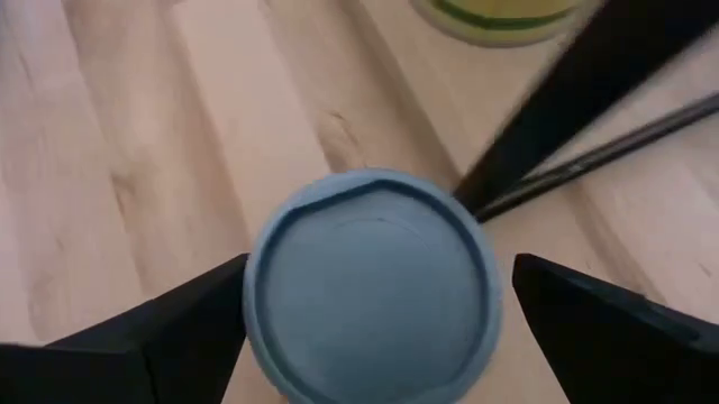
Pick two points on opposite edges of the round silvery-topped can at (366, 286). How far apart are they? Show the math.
Real size: about 6.3 cm
Edge pixels: (244, 286), (499, 286)
Apparent size = 499 - 244 = 255 px
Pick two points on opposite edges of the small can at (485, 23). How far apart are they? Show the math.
Real size: about 6.1 cm
Edge pixels: (430, 23), (569, 23)
Apparent size = 569 - 430 = 139 px
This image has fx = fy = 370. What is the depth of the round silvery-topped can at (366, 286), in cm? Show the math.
Depth = focal length * real size / apparent size = 370 * 6.3 / 255 = 9.1 cm
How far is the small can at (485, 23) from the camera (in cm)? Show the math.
Depth = focal length * real size / apparent size = 370 * 6.1 / 139 = 16.2 cm
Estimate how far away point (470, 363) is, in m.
0.087
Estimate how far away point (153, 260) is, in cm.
15.5
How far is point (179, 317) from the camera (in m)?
0.067
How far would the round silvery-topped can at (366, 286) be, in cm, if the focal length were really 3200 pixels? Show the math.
Depth = focal length * real size / apparent size = 3200 * 6.3 / 255 = 79.1 cm
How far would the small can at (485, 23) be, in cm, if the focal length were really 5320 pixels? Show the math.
Depth = focal length * real size / apparent size = 5320 * 6.1 / 139 = 233.5 cm
